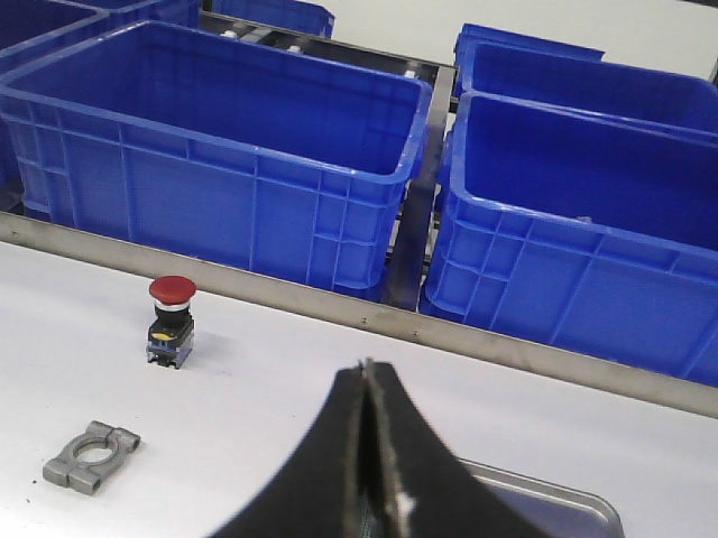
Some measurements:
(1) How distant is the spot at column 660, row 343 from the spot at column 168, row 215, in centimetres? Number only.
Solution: 50.4
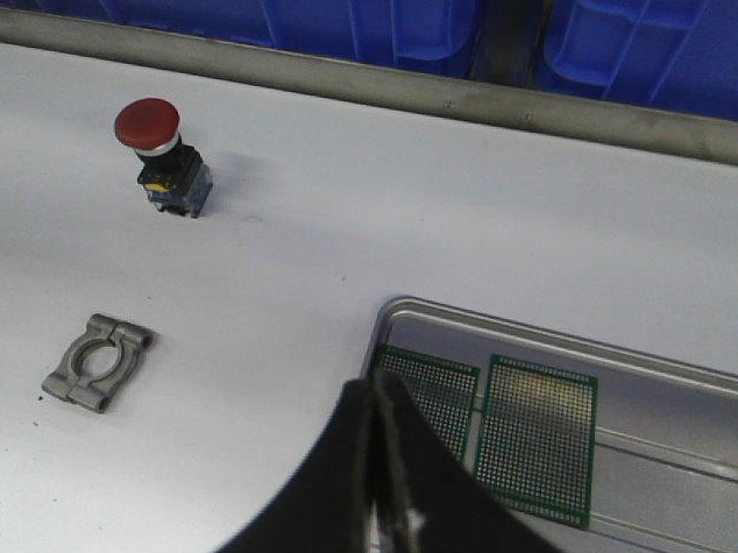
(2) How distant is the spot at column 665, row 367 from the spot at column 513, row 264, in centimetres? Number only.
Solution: 10.3
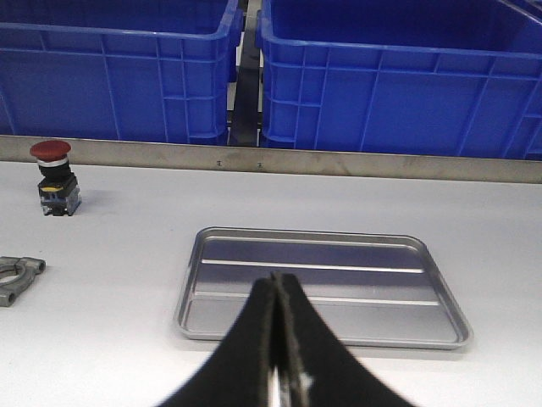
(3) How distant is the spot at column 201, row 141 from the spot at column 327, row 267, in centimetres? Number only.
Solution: 25.6
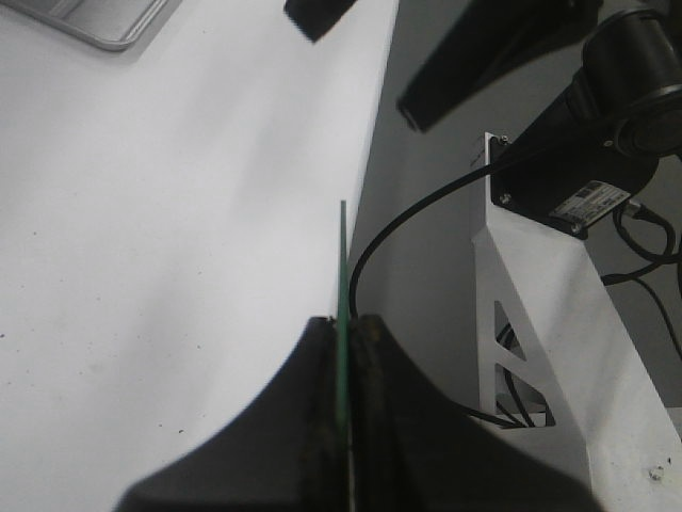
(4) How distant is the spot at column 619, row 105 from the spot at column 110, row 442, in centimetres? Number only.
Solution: 32.9
